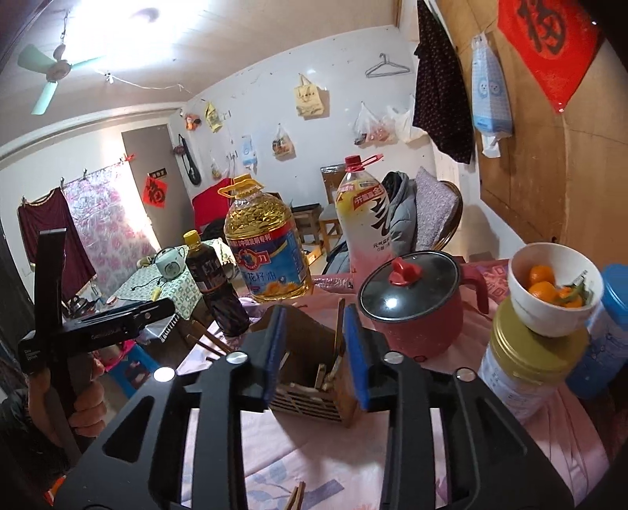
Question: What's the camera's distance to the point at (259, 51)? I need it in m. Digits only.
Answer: 1.70

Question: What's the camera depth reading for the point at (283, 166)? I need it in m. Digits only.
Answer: 2.49

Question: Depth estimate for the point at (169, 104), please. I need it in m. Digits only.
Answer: 2.13

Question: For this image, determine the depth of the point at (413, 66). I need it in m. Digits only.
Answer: 1.62

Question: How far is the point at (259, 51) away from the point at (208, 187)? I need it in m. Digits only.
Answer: 1.80

